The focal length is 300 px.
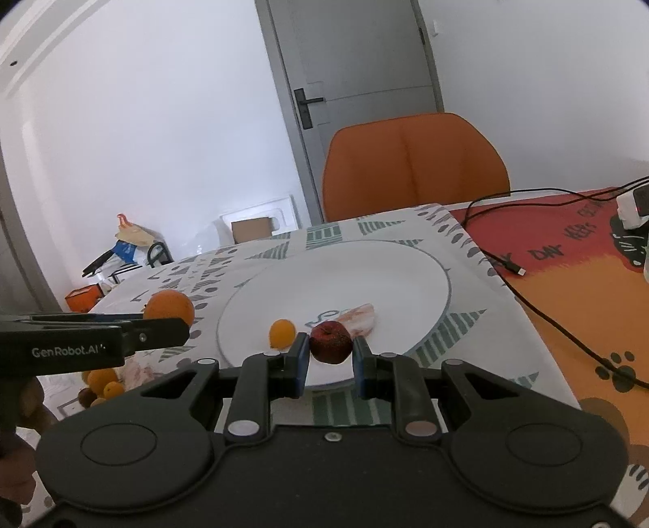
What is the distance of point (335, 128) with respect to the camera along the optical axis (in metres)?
1.53

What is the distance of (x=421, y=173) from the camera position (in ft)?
2.42

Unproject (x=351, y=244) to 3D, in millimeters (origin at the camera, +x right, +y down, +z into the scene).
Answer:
(20, -28, 342)

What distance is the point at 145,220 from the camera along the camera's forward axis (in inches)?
68.93

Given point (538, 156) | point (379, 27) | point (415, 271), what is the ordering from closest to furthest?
point (415, 271) → point (538, 156) → point (379, 27)

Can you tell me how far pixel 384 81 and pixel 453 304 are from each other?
5.128 ft

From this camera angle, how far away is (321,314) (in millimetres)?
297

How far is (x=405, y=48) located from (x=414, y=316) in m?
1.68

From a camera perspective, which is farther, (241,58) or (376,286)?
(241,58)

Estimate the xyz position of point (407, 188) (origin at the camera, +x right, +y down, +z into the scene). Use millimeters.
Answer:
(190, -206, 745)

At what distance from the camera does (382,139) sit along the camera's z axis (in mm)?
725

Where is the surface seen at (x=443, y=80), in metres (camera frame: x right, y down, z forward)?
(0.592, -1.011, 1.330)

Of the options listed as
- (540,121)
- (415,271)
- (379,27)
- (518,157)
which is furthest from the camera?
(379,27)

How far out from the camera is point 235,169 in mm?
1636

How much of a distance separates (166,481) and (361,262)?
0.986ft

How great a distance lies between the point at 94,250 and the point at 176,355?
229.5 centimetres

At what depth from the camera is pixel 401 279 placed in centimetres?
28.7

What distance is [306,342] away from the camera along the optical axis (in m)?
0.12

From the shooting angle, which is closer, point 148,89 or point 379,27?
point 379,27

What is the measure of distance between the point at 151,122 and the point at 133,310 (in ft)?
5.40

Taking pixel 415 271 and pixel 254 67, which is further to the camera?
pixel 254 67

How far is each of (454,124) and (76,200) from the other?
2.46 m

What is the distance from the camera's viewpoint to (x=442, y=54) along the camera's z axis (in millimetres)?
1206
